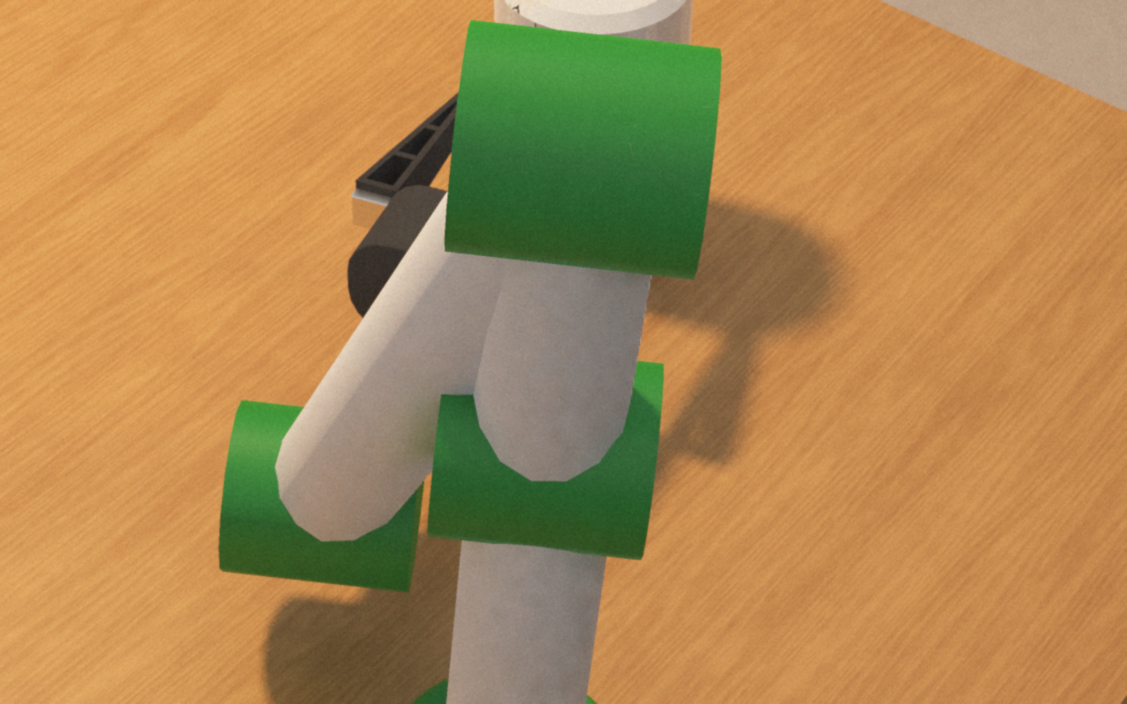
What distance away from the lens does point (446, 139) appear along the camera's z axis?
4.190 feet

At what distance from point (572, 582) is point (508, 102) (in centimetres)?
23.7

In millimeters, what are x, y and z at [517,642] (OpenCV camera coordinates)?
(-16, 102, 998)

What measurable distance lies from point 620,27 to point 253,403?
0.249 meters

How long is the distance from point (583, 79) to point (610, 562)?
0.431 meters

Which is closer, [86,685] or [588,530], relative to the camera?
[588,530]

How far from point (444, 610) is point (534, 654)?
0.571ft

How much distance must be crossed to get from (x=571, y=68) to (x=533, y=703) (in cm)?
29.7

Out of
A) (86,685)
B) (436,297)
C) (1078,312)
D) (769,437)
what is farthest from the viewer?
(1078,312)

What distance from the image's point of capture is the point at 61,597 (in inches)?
45.59

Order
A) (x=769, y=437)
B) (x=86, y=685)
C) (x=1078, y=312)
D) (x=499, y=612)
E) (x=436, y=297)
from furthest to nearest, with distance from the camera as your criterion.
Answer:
(x=1078, y=312), (x=769, y=437), (x=86, y=685), (x=499, y=612), (x=436, y=297)

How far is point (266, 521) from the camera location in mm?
1080

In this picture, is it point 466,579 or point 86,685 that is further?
point 86,685

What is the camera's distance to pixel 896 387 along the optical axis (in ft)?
4.265

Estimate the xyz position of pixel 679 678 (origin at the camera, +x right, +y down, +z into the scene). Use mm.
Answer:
(47, 132, 1156)

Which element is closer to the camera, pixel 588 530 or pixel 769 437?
pixel 588 530

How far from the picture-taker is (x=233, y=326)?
129.0 centimetres

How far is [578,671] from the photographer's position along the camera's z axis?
1022mm

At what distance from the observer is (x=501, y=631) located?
0.997 metres

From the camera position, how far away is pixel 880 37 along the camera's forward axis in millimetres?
1506

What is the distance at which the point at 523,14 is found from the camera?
48.86 inches

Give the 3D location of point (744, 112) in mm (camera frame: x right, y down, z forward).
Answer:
(91, -121, 1446)

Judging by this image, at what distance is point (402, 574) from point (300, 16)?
46.7 cm
